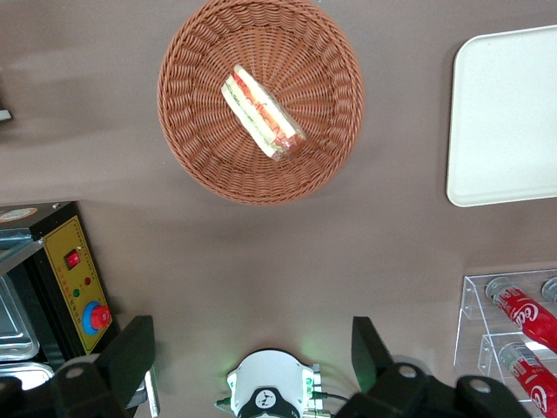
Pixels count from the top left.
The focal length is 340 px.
How much jaw opening does the sandwich require? 52 mm
What is the depth value of the cream tray? 528 mm
Along the viewing direction, how far away is the reddish-brown woven basket? 534 mm
Estimate the camera's range to the sandwich. 438 mm
